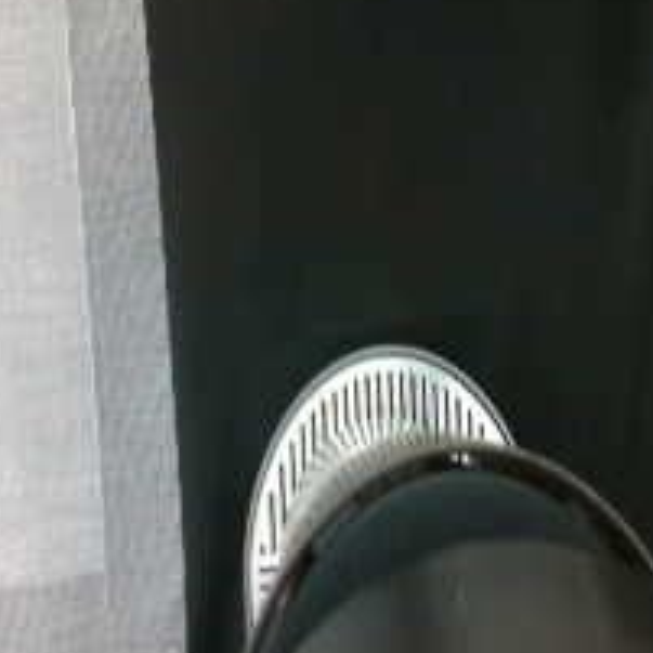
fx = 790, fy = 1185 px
how far between pixel column 203, row 378 and pixel column 547, row 43
a) 5.9 centimetres
b) 43.1 centimetres
c) 22.2 centimetres
d) 11.4 centimetres
c
I'd like to know the distance between pixel column 449, row 86 and pixel column 196, row 410.
a) 8.8 centimetres
b) 18.0 centimetres
b
If I'm looking through this camera, how far away is pixel column 60, row 407?
a) 43.4 centimetres
b) 21.1 centimetres
a
What's the camera's distance to pixel column 177, row 326?
a) 138.1 centimetres
b) 77.3 centimetres
c) 246.9 centimetres
d) 43.2 centimetres
d
Pixel column 271, row 66 is how far from the camera?
a) 21.5 centimetres
b) 43.3 centimetres
c) 30.5 centimetres
d) 15.1 centimetres
b
Judging from the image, how far is pixel column 60, row 407 from pixel column 271, row 66?
a) 4.9 centimetres
b) 11.1 centimetres
c) 7.4 centimetres
d) 16.7 centimetres
d
So how far away from us is pixel column 196, row 410 in this picture?
a) 106.7 centimetres
b) 67.8 centimetres
c) 43.1 centimetres
c
